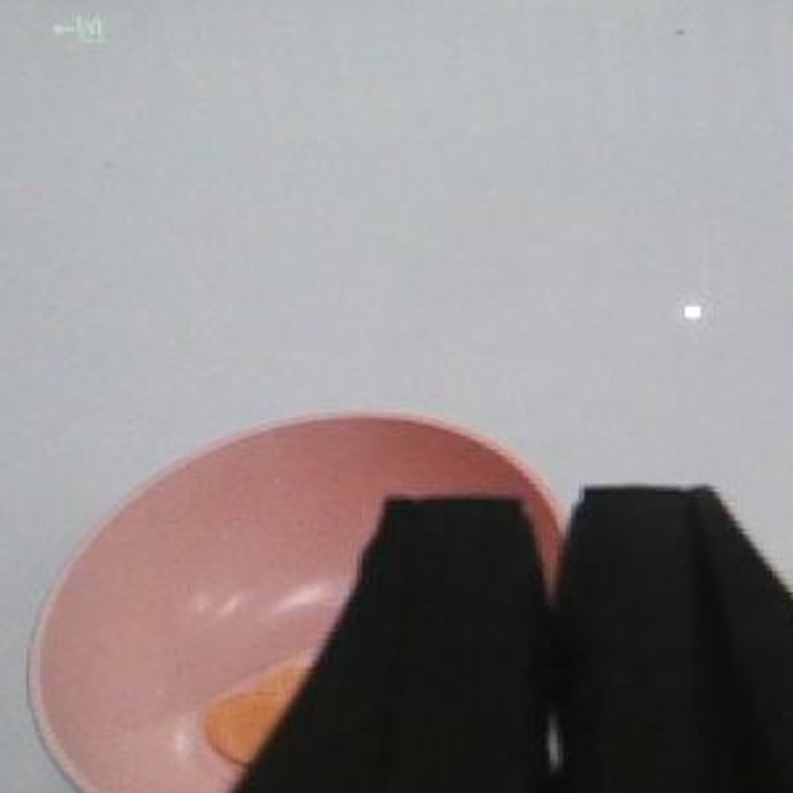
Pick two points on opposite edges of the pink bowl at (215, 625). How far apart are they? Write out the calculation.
Physical size ≈ 13.1 cm
Edge pixels: (48, 750), (474, 437)
Size in the image = sqrt((474 - 48)^2 + (750 - 437)^2) = 529 px
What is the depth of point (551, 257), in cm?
54.7
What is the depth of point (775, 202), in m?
0.570
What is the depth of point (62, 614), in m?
0.327
